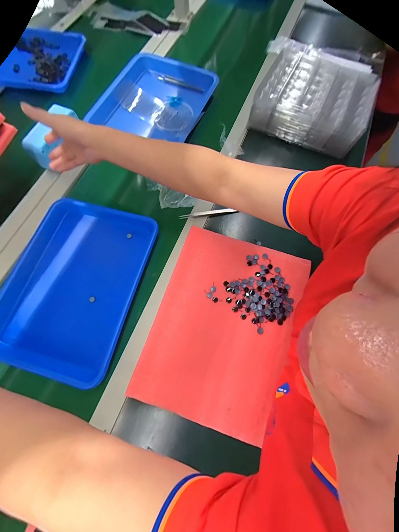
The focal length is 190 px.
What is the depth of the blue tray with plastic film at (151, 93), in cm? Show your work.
Edges: (84, 120), (218, 78)
Physical span ~ 39.3 cm
Span in the image = sqrt((218 - 84)**2 + (120 - 78)**2) = 140 px
Depth = focal length * physical span / span in the image = 190 * 39.3 / 140 = 53.3 cm
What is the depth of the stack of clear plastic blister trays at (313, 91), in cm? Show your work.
Edges: (259, 85), (371, 117)
Physical span ~ 29.6 cm
Span in the image = sqrt((371 - 259)**2 + (117 - 85)**2) = 116 px
Depth = focal length * physical span / span in the image = 190 * 29.6 / 116 = 48.5 cm
